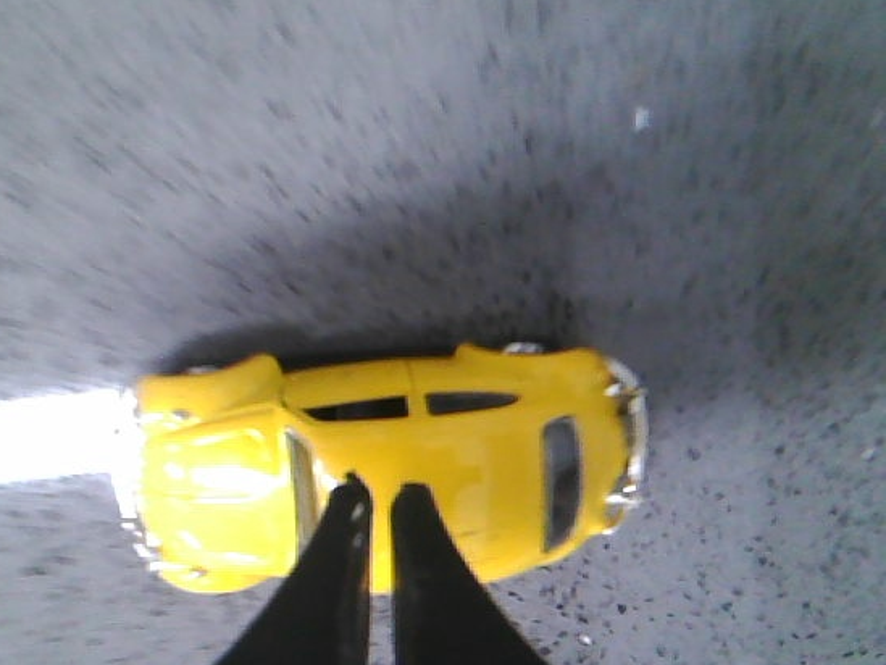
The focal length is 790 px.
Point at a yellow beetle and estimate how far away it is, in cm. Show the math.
Pixel: (522, 434)
Endpoints: (118, 484), (645, 456)
Size in pixels = √((645 − 118)² + (484 − 456)²) = 528 px
Real size ≈ 11.1 cm
Depth = focal length × real size ÷ size in pixels = 790 × 11.1 ÷ 528 = 16.6 cm
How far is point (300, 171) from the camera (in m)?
0.185
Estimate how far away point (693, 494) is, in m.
0.201
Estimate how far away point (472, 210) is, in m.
0.188
